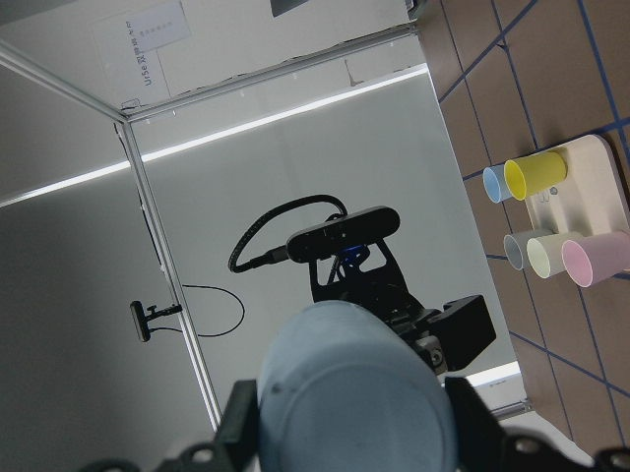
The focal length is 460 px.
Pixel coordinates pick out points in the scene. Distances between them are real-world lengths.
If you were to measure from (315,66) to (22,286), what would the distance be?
6.916ft

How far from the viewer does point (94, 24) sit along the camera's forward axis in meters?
2.57

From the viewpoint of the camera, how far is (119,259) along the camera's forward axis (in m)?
2.46

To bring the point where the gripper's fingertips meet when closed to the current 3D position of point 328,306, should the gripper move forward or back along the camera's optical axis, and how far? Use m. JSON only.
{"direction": "forward", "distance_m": 0.045}

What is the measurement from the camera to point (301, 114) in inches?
94.74

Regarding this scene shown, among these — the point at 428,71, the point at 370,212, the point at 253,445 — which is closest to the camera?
the point at 253,445

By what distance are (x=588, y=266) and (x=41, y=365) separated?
8.966ft

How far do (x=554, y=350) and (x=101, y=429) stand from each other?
2.39 metres

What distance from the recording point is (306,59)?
1376 millimetres

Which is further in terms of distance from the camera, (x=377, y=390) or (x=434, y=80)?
(x=434, y=80)

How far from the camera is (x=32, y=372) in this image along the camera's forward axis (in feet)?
8.28

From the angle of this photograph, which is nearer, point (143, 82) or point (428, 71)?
point (428, 71)

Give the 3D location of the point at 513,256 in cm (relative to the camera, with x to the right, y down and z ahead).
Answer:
(42.2, 4.3, 98.4)

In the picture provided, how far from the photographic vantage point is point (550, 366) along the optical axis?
3.782 feet

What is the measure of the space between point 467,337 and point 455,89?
1.09 meters

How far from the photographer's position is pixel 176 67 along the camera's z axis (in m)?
2.57

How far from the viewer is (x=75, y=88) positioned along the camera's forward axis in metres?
1.08

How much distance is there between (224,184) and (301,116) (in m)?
0.54

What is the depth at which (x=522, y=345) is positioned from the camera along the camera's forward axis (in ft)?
4.30

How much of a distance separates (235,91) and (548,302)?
3.461 feet

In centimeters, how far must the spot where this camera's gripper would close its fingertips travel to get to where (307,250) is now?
19.6

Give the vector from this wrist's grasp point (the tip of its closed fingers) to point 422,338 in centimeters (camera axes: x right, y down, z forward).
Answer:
(4.4, -0.3, 8.3)

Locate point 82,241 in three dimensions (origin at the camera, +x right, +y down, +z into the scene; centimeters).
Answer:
(-126.7, 2.9, 246.7)

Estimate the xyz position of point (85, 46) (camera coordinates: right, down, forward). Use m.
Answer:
(-1.311, -1.072, 2.578)

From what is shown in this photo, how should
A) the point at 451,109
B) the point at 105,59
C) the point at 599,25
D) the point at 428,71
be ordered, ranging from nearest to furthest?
the point at 599,25 → the point at 451,109 → the point at 428,71 → the point at 105,59

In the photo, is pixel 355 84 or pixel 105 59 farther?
pixel 105 59

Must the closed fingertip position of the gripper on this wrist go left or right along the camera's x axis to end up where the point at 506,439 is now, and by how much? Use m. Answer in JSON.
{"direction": "right", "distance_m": 0.035}
